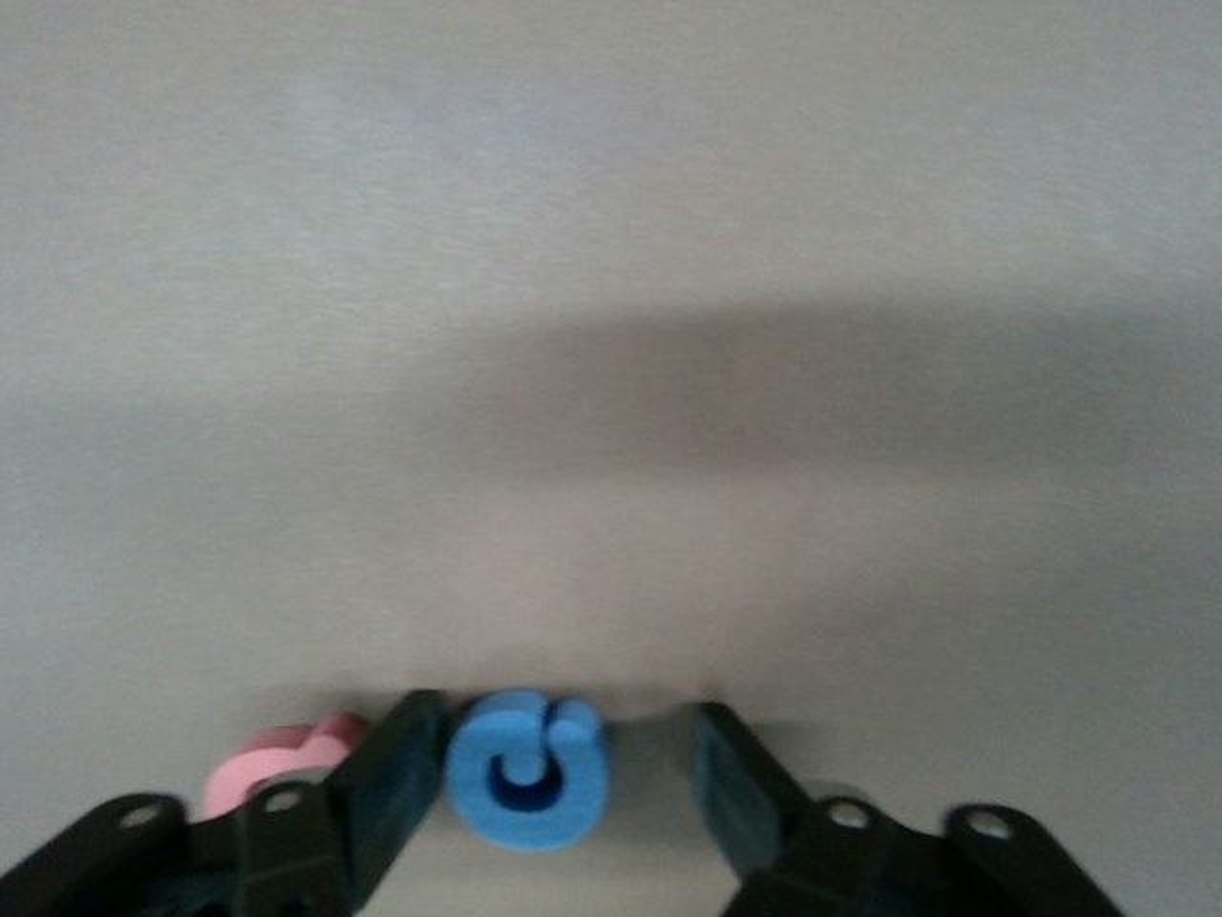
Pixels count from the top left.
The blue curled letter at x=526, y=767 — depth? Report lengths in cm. 14.0 cm, roughly.
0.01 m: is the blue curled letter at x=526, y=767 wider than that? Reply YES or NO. YES
